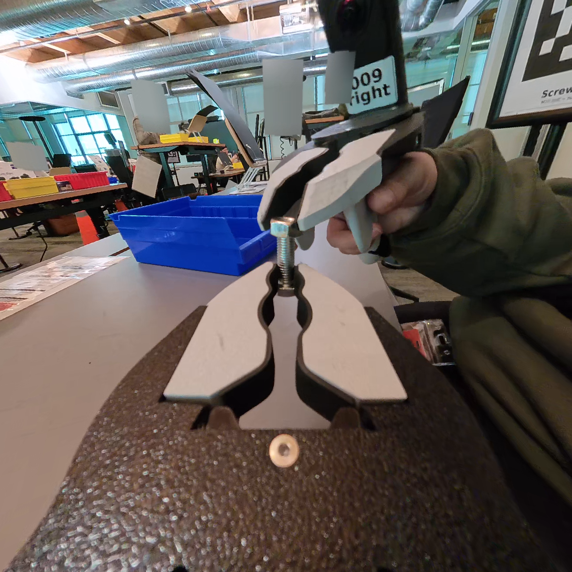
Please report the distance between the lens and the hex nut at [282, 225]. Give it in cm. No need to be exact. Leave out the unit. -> 11
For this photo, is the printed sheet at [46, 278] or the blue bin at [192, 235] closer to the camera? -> blue bin
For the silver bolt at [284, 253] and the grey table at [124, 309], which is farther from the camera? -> grey table
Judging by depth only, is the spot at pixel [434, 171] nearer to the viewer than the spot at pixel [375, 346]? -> No.
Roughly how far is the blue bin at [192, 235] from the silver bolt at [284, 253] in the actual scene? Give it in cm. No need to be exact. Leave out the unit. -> 32
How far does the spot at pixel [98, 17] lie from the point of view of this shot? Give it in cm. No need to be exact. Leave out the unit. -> 304
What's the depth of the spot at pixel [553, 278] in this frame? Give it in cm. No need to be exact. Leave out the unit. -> 19
